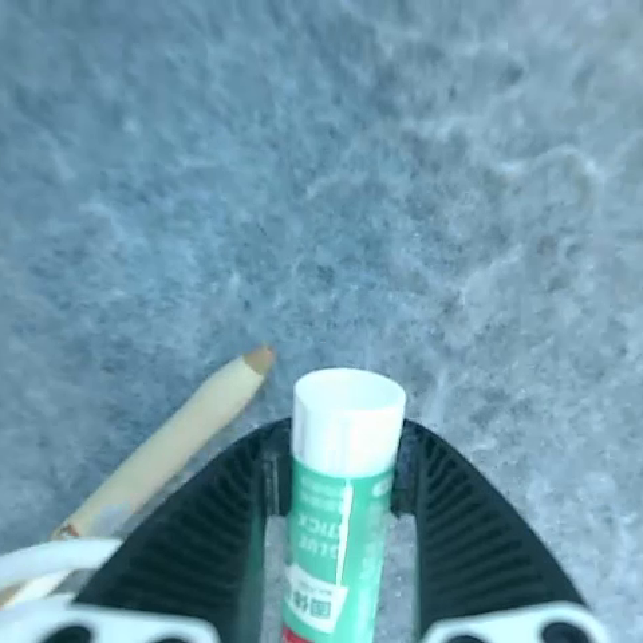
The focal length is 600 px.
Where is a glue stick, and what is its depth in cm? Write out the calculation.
Pixel: (347, 418)
Edge pixels: (292, 504), (388, 510)
Size in pixels = sqrt((388 - 292)**2 + (510 - 504)**2) = 96 px
Real size ~ 1.8 cm
Depth = focal length * real size / size in pixels = 600 * 1.8 / 96 = 11.2 cm
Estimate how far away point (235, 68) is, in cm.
12.9
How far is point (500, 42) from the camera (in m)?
0.126
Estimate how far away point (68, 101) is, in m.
0.131
